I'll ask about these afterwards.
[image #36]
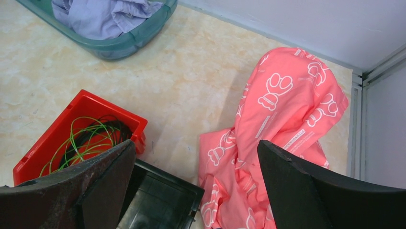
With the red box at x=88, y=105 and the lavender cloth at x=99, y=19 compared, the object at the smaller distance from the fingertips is the red box.
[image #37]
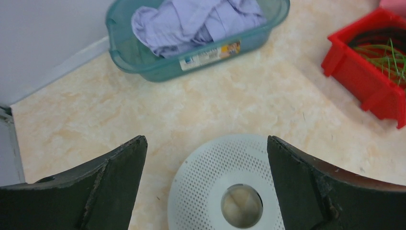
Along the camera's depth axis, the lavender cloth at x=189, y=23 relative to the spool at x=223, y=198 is farther.
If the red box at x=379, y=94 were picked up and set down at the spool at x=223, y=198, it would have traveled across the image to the left.
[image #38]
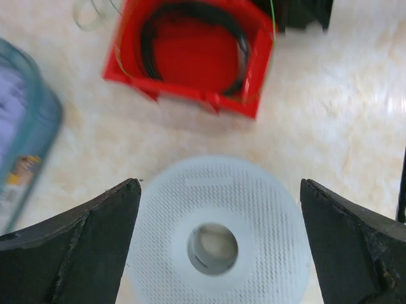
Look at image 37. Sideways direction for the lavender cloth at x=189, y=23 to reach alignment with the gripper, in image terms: right.
